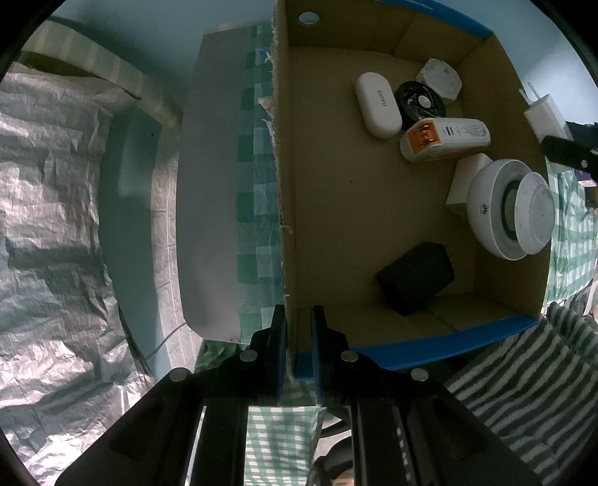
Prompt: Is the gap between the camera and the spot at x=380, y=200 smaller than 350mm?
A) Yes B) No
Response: A

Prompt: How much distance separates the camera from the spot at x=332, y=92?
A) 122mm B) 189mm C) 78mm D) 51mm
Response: B

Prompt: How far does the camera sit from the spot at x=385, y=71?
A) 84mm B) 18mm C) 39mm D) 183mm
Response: D

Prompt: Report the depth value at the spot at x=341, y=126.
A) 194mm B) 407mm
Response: A

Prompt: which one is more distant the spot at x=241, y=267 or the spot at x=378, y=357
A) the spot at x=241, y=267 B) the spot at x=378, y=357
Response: A

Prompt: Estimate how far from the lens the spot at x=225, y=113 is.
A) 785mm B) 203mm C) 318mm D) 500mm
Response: B

